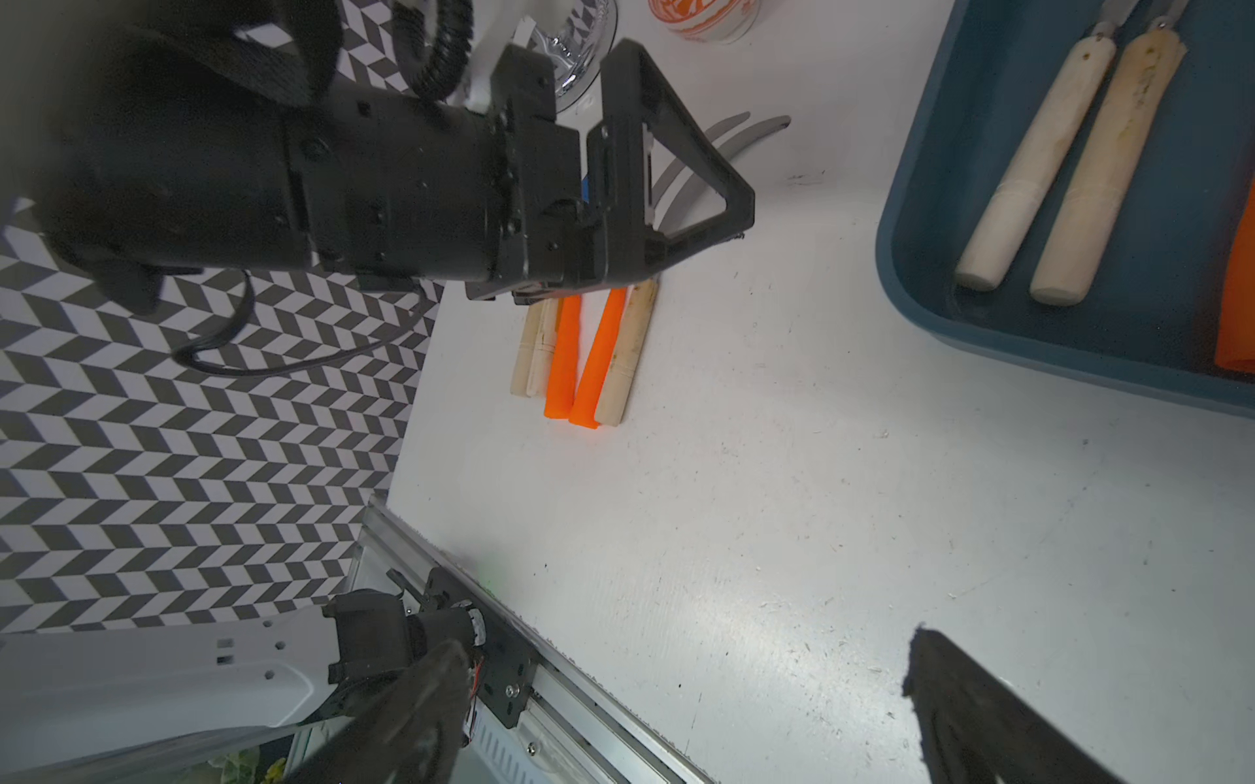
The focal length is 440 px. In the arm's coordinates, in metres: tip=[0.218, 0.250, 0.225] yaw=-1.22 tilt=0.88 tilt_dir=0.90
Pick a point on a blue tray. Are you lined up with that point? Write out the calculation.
Blue tray: at (1135, 341)
Spot straight below the gripper: (843, 571)
Offset right in the picture ≈ 0.147 m
Offset up in the picture ≈ 0.110 m
Picture right, in the arm's axes = (cos(yaw), sin(yaw)) = (cos(-1.22), sin(-1.22)) = (0.344, -0.939)
Picture up, in the arm's axes = (-sin(yaw), cos(yaw)) = (0.939, 0.344)
Move = offset right × picture right + offset up × picture up = 0.147 × (0.344, -0.939) + 0.110 × (0.939, 0.344) = (0.154, -0.100) m
Goal = tip + move = (0.218, 0.250) + (0.154, -0.100) = (0.372, 0.150) m
Length of the move = √(0.154² + (-0.100)²) = 0.184 m
Lined up (within 0.02 m)? 0.184 ≥ 0.02, so no
